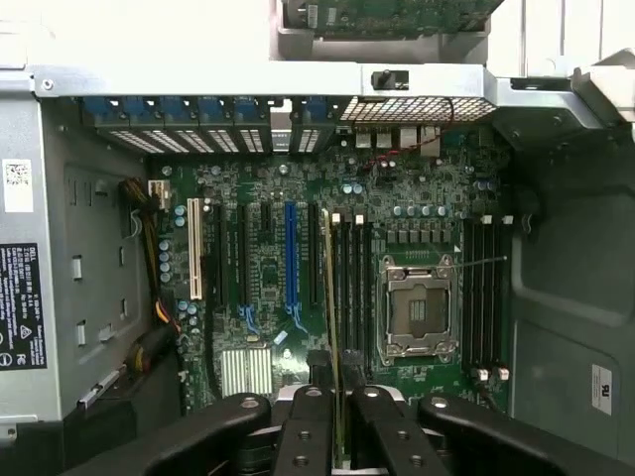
1. What depth would a depth sensor at the camera report for the spot at pixel (354,146)? Give it in cm. Reply in plain English.
The distance between the lens and the spot at pixel (354,146) is 34.5 cm.
2. Please determine how far apart the spot at pixel (550,420) and the spot at pixel (203,140) are. Give it in cm. Reply in plain English.
The vector from the spot at pixel (550,420) to the spot at pixel (203,140) has a length of 36.2 cm.
3. I'd like the distance from the camera to the spot at pixel (203,140). Give it in cm. Reply in plain English.
The distance between the lens and the spot at pixel (203,140) is 28.1 cm.
